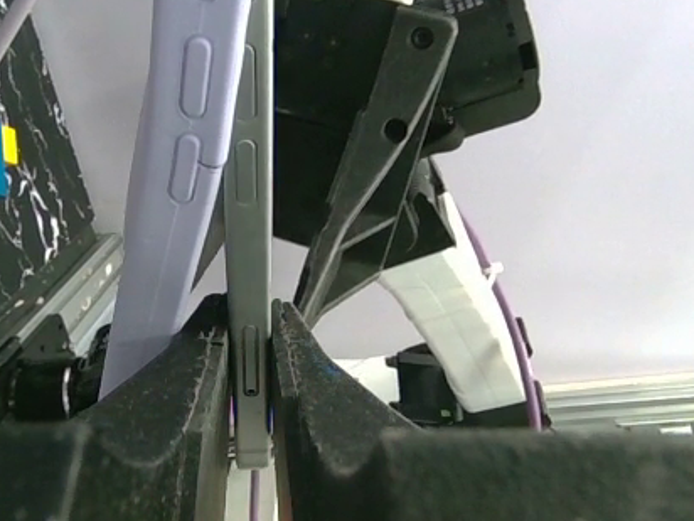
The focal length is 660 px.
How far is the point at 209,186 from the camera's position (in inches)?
3.92

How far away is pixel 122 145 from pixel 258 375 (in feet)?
2.227

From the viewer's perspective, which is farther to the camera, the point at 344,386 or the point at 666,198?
the point at 666,198

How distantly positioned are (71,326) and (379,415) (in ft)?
2.157

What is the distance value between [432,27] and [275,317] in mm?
137

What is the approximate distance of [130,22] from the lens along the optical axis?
0.685 m

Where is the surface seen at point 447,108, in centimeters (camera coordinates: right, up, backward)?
(4.8, 7.5, -33.1)

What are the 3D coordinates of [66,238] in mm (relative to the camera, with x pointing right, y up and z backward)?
(-304, 23, -684)

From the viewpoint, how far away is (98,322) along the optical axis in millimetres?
733

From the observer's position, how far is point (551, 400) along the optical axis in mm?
854

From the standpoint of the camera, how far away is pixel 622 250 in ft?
2.593

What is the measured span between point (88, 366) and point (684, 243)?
25.62 inches

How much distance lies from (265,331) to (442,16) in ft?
0.481

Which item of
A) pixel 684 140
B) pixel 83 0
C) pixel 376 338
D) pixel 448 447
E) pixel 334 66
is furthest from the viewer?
pixel 376 338

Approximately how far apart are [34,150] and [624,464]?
69.9 cm

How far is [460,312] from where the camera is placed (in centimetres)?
44.1

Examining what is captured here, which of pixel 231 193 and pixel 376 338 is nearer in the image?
pixel 231 193

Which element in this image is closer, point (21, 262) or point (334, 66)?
point (334, 66)

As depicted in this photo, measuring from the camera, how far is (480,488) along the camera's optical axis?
3.4 cm

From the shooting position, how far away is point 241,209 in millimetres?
113

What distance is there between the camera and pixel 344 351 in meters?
0.862

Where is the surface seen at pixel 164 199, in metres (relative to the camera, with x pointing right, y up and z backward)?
(-0.028, 0.009, -0.100)

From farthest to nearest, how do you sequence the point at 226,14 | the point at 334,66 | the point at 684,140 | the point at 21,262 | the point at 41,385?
1. the point at 684,140
2. the point at 21,262
3. the point at 41,385
4. the point at 334,66
5. the point at 226,14
